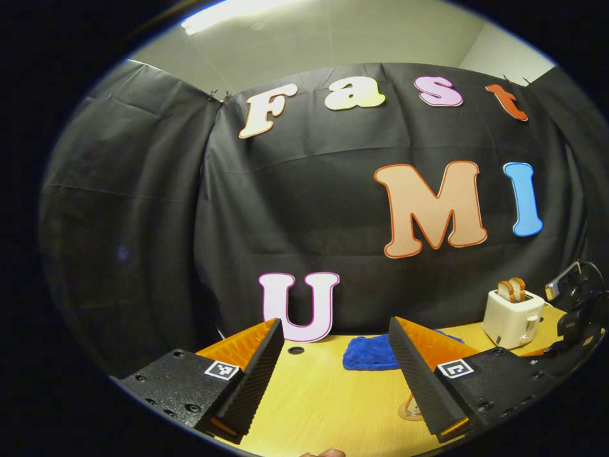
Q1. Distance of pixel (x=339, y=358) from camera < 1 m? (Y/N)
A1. Y

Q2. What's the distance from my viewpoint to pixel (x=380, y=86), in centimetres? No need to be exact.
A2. 55 cm

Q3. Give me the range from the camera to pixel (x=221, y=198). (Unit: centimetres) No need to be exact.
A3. 74 cm

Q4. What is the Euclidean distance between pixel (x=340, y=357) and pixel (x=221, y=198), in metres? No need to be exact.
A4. 0.75 m

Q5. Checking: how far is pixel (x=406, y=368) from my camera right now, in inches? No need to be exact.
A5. 3 in

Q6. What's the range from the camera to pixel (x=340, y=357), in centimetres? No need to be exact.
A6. 47 cm

